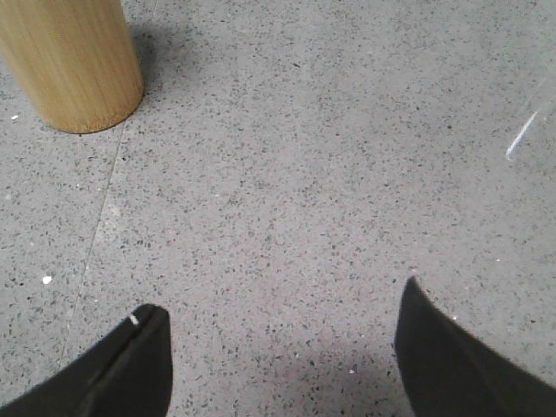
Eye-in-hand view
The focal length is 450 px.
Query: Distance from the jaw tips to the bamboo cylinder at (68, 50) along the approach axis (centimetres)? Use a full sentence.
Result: The gripper's remaining advance to be level with the bamboo cylinder at (68, 50) is 17.9 centimetres.
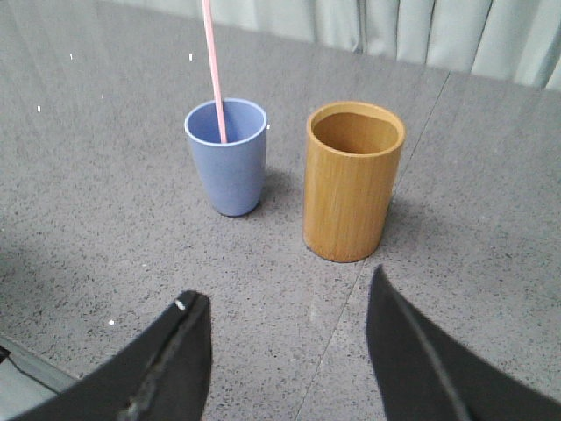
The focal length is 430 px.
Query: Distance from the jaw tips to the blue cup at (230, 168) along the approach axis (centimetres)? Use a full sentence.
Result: The gripper's remaining advance to be level with the blue cup at (230, 168) is 29.0 centimetres.
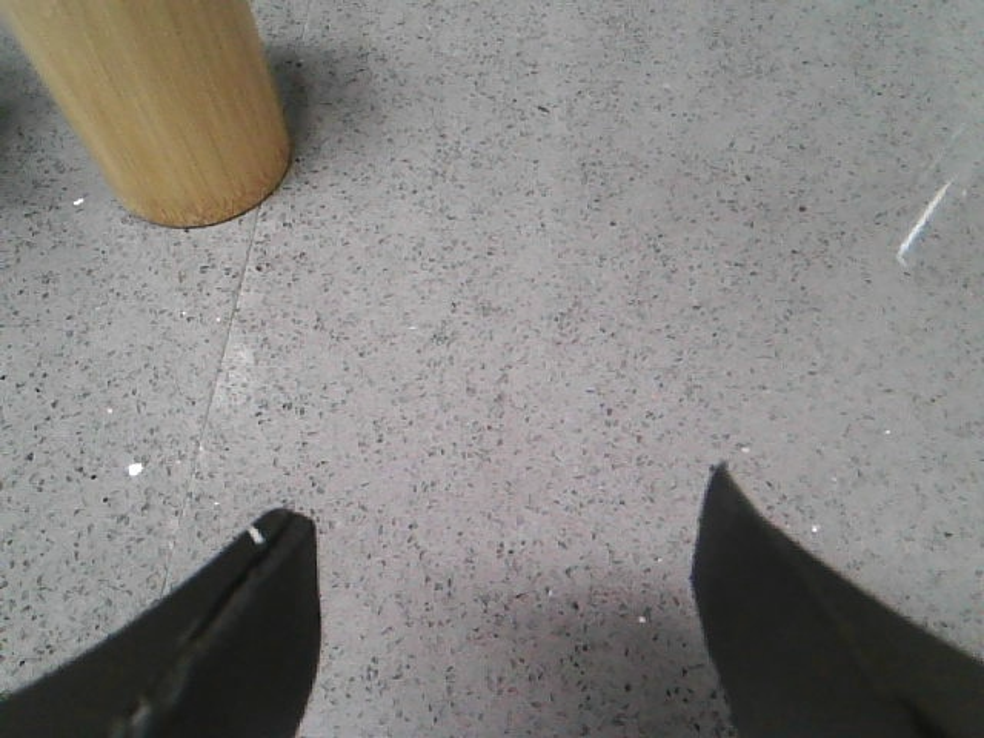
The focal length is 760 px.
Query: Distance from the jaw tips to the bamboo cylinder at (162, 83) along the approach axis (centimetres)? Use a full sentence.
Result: The gripper's remaining advance to be level with the bamboo cylinder at (162, 83) is 18.0 centimetres.
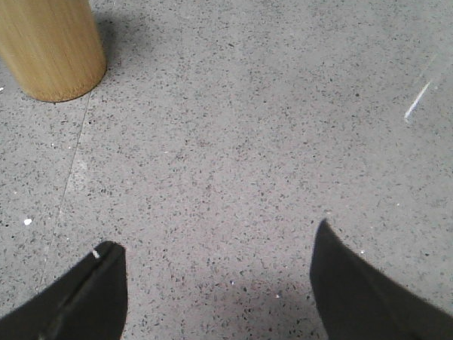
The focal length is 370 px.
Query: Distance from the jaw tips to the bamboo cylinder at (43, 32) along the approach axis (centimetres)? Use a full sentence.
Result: The gripper's remaining advance to be level with the bamboo cylinder at (43, 32) is 17.9 centimetres.
